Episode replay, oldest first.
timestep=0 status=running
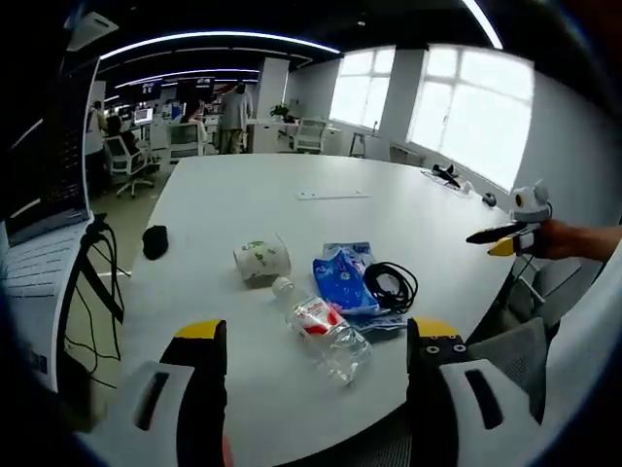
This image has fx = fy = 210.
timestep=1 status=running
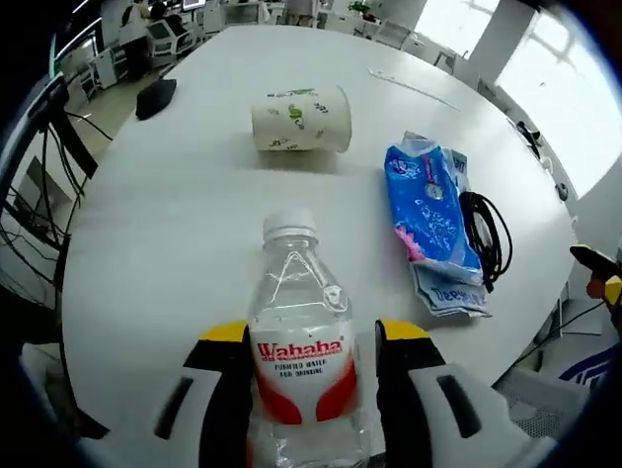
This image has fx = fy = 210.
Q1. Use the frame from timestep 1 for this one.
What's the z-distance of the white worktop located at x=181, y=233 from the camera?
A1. 14.4 centimetres.

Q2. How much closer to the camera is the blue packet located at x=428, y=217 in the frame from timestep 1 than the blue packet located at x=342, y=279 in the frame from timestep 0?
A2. 18.1 centimetres.

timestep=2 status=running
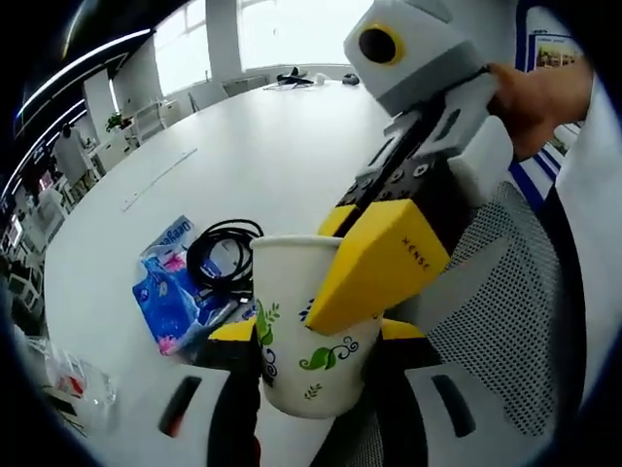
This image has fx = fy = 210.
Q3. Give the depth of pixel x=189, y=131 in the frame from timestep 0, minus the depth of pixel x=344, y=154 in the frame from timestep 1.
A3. 167.1 centimetres.

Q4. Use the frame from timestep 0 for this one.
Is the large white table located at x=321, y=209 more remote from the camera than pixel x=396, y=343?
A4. Yes.

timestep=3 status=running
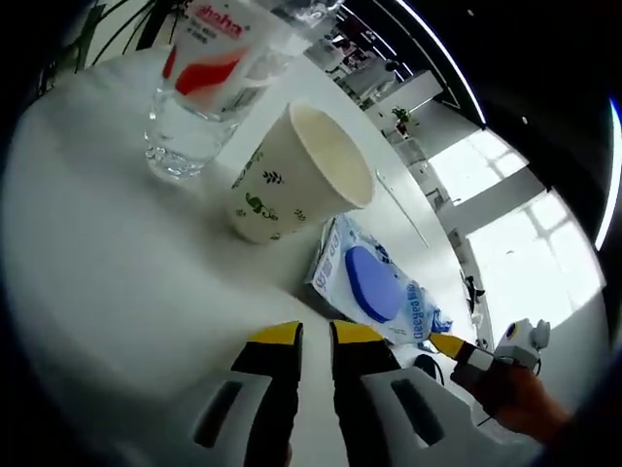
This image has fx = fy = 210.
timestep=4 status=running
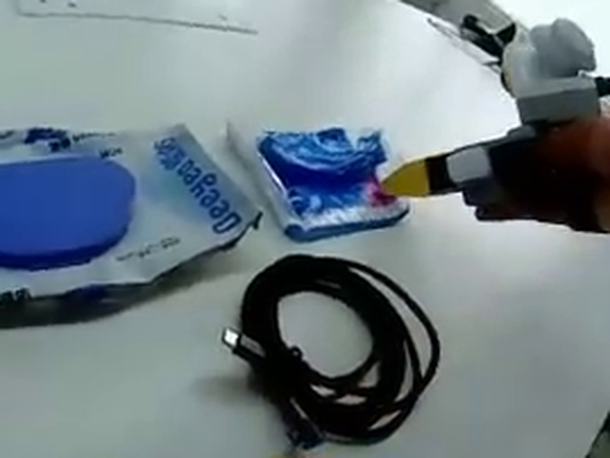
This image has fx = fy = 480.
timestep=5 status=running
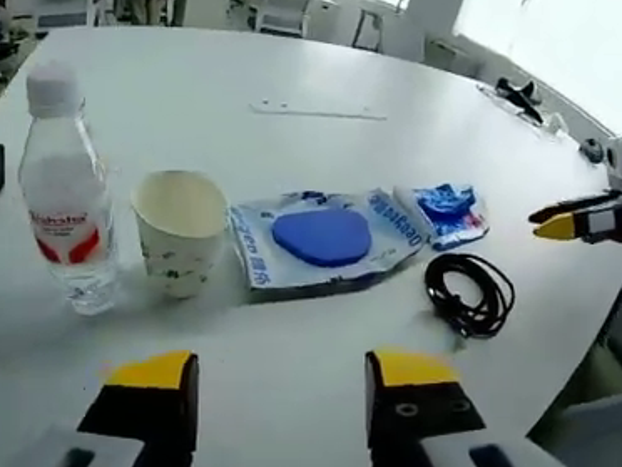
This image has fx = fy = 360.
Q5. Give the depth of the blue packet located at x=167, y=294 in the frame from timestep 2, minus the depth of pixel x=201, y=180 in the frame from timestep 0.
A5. -47.3 centimetres.

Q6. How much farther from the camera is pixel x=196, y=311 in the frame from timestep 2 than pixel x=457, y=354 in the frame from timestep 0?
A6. 10.0 centimetres.

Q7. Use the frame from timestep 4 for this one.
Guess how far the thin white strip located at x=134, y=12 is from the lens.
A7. 47.4 centimetres.

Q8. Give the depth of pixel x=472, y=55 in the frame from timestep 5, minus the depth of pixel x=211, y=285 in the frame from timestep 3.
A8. 237.6 centimetres.

